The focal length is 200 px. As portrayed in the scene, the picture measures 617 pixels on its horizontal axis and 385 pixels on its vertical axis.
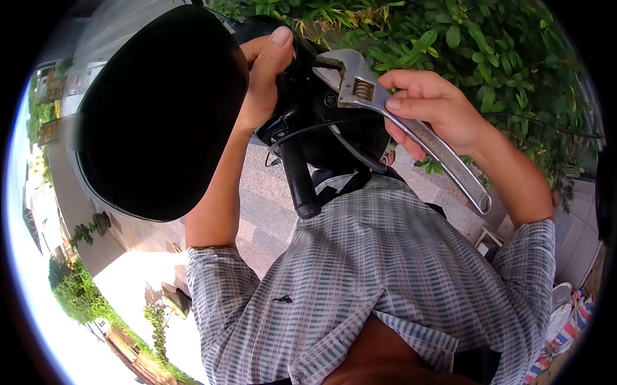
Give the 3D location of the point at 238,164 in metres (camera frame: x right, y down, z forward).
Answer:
(-0.095, -0.041, 0.246)

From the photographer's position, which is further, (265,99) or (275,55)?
(265,99)

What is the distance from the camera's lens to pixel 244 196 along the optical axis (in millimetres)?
1634

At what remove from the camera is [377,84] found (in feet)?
0.617

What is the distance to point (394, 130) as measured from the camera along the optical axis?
0.199 m

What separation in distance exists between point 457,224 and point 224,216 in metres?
1.833

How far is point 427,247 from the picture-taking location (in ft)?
0.739

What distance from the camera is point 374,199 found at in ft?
1.105

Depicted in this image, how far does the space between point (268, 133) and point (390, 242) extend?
0.789 ft

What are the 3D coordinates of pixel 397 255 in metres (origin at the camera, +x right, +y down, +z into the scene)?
(0.109, 0.075, 0.224)

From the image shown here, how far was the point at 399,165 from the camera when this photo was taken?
4.244 feet

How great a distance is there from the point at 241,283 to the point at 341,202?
8.55 inches

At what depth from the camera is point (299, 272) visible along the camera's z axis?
23.8 centimetres

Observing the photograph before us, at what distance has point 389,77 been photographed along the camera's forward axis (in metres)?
0.182

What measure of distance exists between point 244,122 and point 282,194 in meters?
1.357

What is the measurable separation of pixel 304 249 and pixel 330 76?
0.226m

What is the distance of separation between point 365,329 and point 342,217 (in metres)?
0.195

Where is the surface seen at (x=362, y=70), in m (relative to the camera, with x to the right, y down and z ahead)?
(0.057, -0.140, 0.183)

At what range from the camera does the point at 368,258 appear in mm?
232
